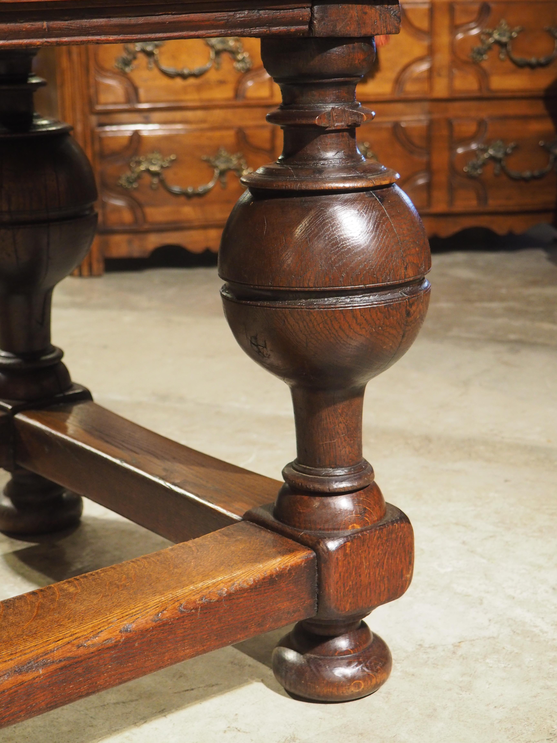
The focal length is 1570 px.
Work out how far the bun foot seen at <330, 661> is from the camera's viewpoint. 1484 mm
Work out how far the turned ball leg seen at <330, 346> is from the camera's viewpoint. 1375 mm
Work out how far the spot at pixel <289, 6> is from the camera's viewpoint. 1325 mm
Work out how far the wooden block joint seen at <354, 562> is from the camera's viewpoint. 1438 mm
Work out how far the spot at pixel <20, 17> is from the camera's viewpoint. 1262 mm
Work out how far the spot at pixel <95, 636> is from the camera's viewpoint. 1305 mm
